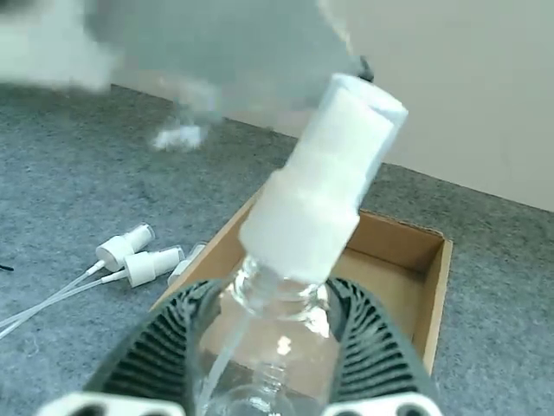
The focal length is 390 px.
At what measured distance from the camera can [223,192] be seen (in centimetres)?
38.4

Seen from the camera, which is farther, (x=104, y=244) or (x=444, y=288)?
(x=104, y=244)

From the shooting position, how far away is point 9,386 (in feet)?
0.722

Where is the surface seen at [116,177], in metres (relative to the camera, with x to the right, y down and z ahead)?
(-0.170, -0.031, 0.391)

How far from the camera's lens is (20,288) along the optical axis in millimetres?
275

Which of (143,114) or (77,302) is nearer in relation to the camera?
(77,302)

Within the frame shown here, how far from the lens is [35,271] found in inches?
11.35

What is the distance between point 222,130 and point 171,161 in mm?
91

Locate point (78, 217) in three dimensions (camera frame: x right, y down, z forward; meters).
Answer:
(-0.180, 0.007, 0.339)

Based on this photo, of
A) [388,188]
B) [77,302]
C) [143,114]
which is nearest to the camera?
[77,302]

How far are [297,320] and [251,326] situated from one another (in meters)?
0.012

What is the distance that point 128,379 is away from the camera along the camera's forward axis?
0.257 ft

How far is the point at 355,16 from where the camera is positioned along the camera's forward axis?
1.273ft

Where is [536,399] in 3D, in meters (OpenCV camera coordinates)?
(0.153, 0.117, 0.238)

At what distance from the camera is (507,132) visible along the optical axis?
38.2 cm

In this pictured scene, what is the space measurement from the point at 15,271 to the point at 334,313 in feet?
0.924

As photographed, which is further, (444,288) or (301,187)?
(444,288)

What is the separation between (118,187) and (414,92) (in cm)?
31.0

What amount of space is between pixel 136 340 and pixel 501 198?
0.419 m

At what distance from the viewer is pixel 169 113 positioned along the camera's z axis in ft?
1.676

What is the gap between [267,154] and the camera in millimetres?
448

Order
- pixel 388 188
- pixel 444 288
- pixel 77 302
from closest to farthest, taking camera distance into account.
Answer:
pixel 444 288 → pixel 77 302 → pixel 388 188
